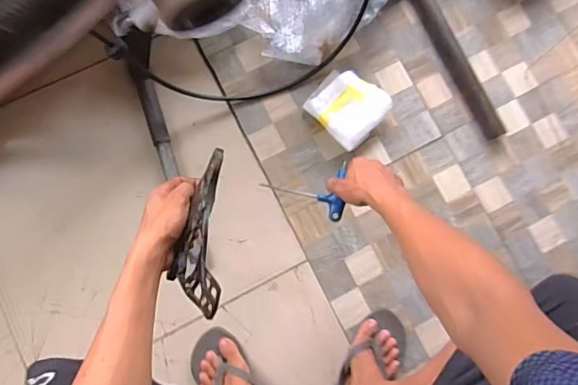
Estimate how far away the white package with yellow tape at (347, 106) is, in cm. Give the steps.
Opposite edges: (383, 89), (334, 140)
Real size ≈ 15.5 cm
Apparent size = √((383 − 334)² + (140 − 89)²) = 71 px
Focal length ≈ 450 px
Depth = focal length × real size / apparent size = 450 × 15.5 / 71 = 98.2 cm
